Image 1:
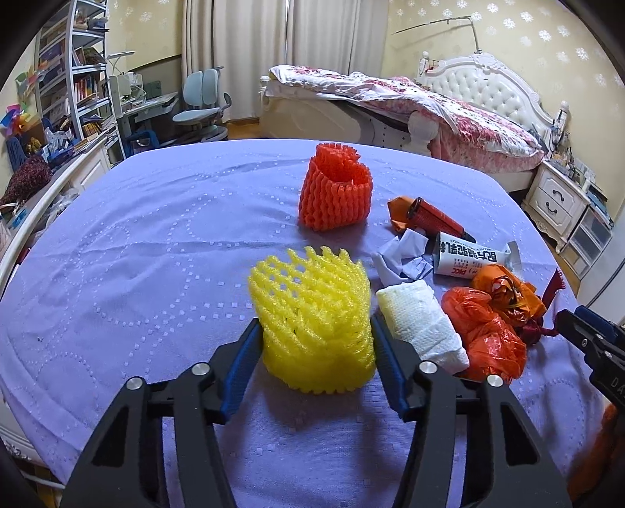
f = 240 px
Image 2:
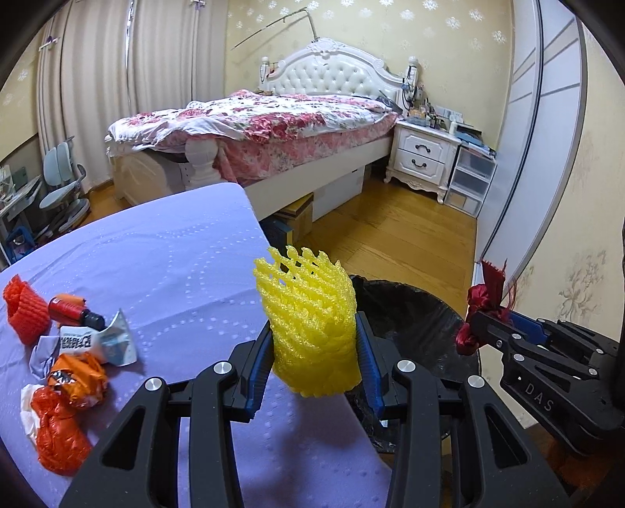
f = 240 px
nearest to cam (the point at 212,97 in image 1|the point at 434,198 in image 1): the point at 434,198 in image 1
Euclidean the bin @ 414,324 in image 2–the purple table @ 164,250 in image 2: 384 millimeters
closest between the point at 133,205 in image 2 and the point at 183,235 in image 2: the point at 183,235 in image 2
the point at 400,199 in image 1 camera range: 204 millimeters
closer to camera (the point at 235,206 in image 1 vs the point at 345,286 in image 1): the point at 345,286 in image 1
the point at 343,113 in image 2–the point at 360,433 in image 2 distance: 1315 millimeters
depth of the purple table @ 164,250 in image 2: 231 millimeters
